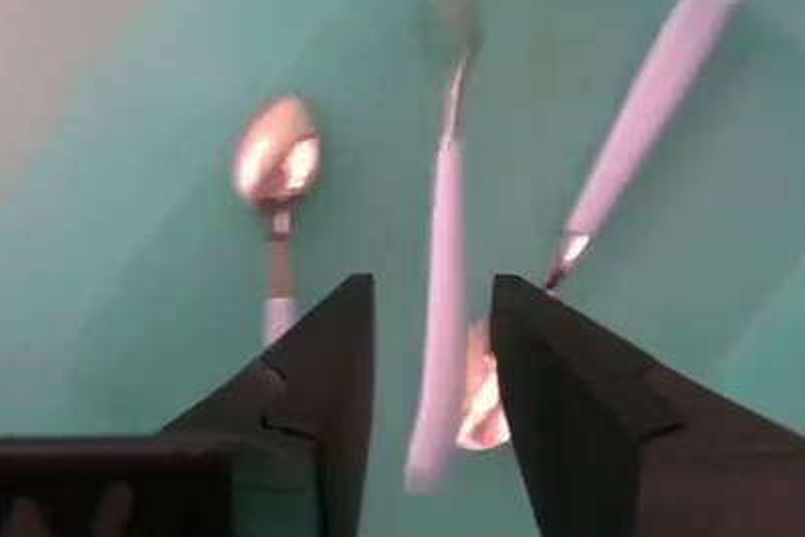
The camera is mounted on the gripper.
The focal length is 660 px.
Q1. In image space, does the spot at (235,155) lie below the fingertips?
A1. No.

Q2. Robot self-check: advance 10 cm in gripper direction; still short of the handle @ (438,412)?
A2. No

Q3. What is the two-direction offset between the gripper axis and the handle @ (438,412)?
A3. Go 1.0 cm right and 8.0 cm down.

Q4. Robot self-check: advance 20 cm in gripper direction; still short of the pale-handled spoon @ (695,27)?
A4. No

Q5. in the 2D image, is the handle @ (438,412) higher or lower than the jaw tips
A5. The handle @ (438,412) is lower in the 2D image.

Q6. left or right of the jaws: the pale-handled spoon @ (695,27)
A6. It's right for the pale-handled spoon @ (695,27).

